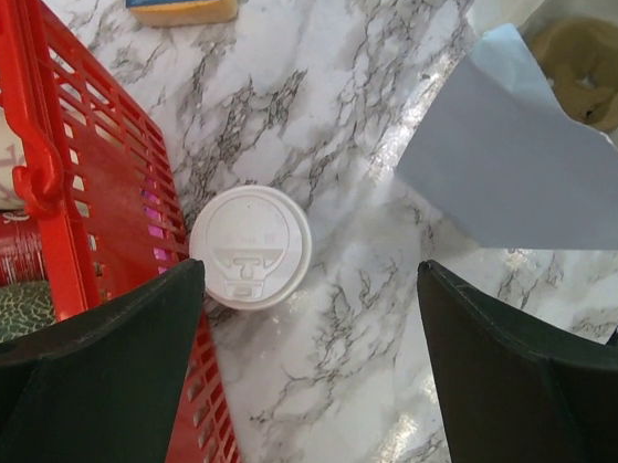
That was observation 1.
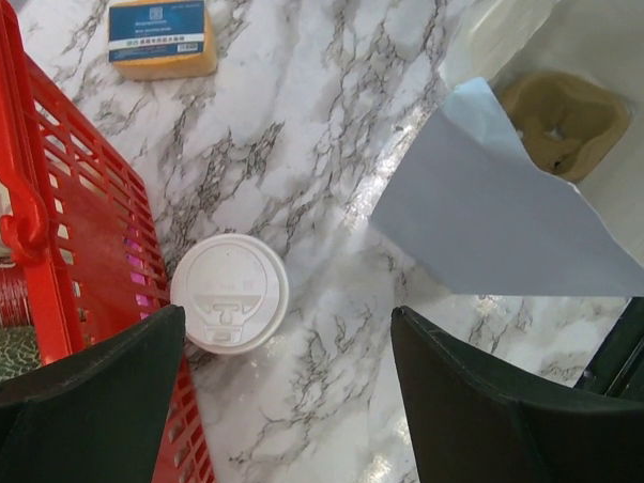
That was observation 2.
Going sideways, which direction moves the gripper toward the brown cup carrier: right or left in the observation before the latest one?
Right
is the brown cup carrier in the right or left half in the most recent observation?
Right
